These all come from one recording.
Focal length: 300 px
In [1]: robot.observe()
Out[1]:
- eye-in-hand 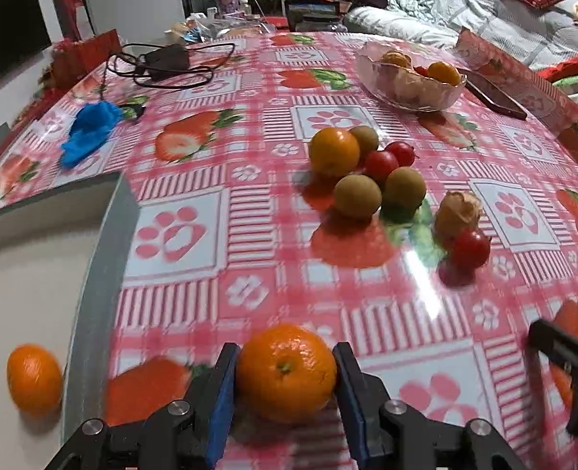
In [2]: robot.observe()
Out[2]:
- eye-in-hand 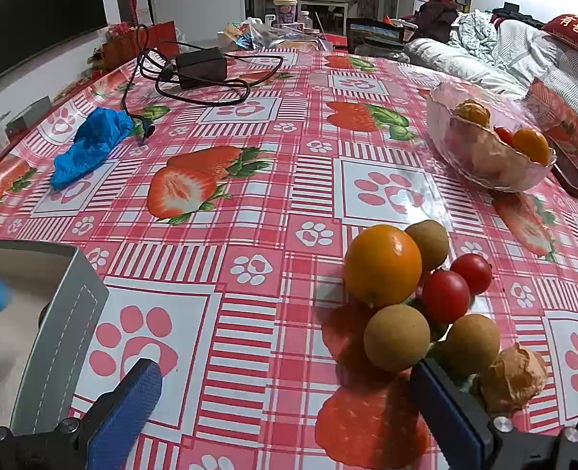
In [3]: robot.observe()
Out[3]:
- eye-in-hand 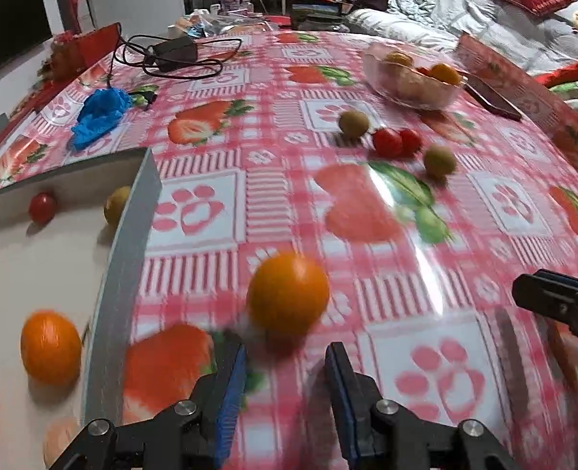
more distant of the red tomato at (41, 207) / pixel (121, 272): The red tomato at (41, 207)
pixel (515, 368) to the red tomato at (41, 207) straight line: 32.7 cm
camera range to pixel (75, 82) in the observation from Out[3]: 33.8 cm
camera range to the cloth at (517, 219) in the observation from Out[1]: 17.6 cm
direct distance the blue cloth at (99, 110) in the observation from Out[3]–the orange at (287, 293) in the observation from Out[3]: 33.3 cm
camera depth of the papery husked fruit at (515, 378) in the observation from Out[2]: 8.1 cm
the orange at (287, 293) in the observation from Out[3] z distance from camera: 10.9 cm
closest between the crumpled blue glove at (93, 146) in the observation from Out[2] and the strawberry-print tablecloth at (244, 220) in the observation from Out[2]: The strawberry-print tablecloth
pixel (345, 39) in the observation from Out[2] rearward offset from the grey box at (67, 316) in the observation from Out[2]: 132.5 cm
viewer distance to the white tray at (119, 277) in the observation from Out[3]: 12.0 cm
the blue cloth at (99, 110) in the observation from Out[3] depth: 27.9 cm
